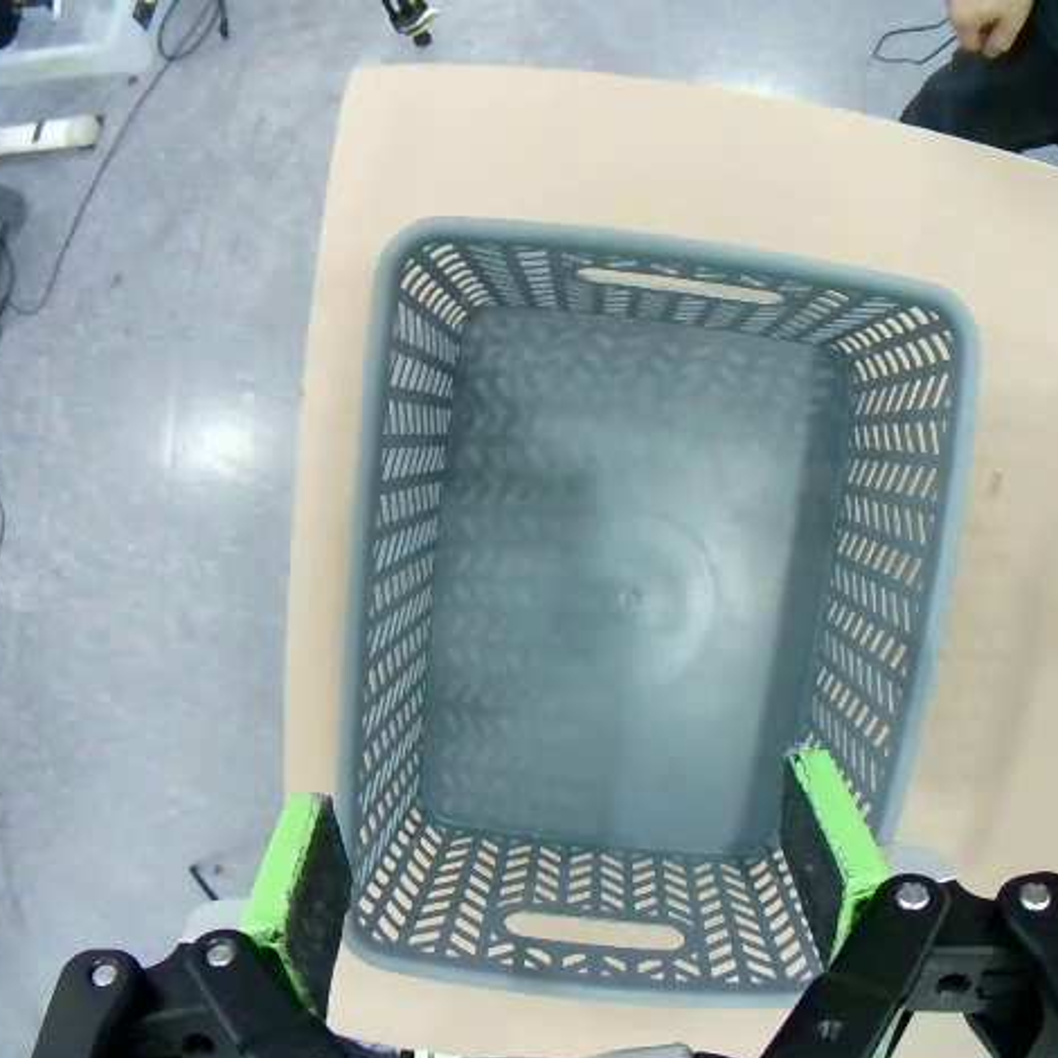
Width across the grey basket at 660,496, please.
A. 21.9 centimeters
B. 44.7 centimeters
A
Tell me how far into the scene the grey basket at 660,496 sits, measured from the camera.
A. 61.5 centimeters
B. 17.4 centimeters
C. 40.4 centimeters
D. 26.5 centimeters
C
